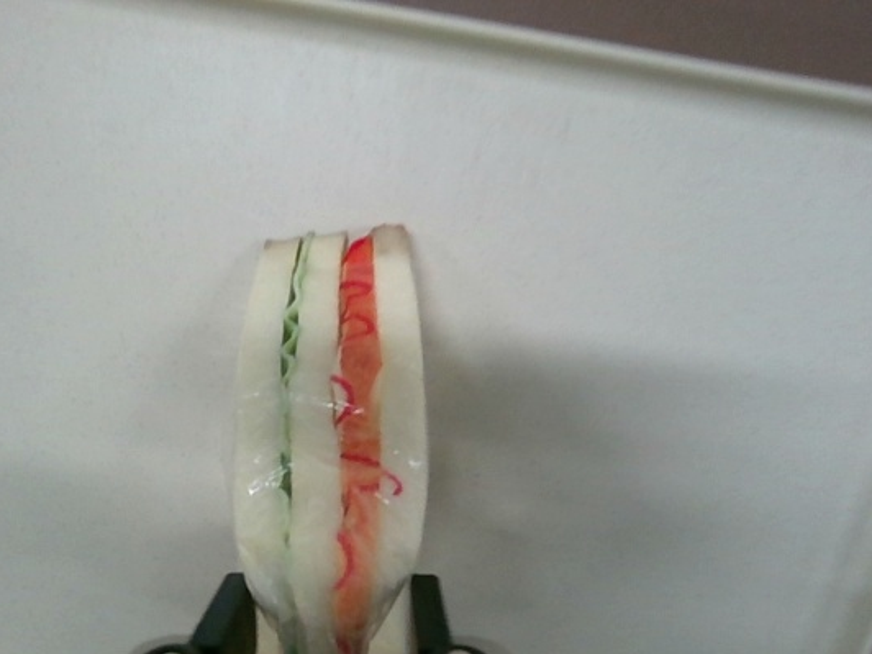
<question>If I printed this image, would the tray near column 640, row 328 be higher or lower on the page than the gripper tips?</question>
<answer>Higher.</answer>
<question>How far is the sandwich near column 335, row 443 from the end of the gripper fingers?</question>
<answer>Around 44 millimeters.</answer>
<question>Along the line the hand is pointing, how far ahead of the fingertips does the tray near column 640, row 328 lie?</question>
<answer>Around 55 millimeters.</answer>
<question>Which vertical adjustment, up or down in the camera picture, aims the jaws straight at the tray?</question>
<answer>Up.</answer>
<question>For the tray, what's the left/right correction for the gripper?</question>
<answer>Right 97 millimeters.</answer>
